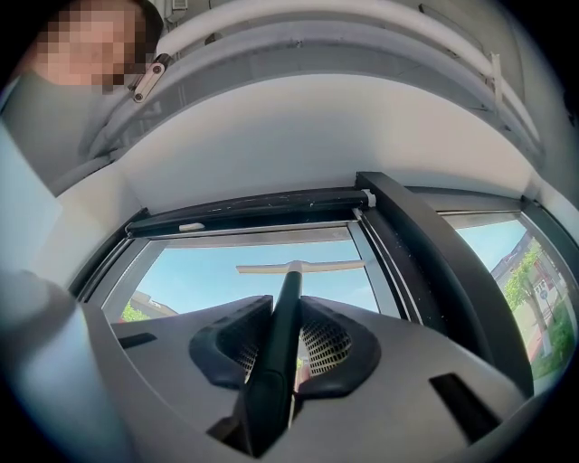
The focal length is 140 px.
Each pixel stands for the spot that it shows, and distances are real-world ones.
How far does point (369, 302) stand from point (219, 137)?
51.4 centimetres

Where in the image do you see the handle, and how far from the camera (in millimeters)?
[280, 335], 81 millimeters

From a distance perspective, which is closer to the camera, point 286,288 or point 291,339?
point 291,339

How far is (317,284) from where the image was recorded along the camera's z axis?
0.841 feet

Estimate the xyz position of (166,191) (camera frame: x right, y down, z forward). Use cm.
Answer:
(-46.4, -14.6, 41.7)

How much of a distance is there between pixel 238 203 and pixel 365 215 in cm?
27.2

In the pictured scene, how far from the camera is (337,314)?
0.069 m

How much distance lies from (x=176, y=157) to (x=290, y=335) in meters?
0.532

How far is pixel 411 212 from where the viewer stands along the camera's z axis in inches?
6.94

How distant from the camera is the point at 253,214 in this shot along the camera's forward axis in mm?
285

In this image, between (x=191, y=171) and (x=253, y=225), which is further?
(x=191, y=171)

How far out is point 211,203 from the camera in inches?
16.94

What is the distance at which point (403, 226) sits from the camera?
0.179 m

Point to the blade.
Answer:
[298, 269]

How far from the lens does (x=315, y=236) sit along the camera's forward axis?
35.9cm

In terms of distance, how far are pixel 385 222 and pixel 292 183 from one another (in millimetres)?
267

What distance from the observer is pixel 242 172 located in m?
0.374

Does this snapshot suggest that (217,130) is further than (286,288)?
Yes

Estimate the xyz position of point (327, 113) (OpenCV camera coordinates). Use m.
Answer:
(0.098, -0.277, 0.263)
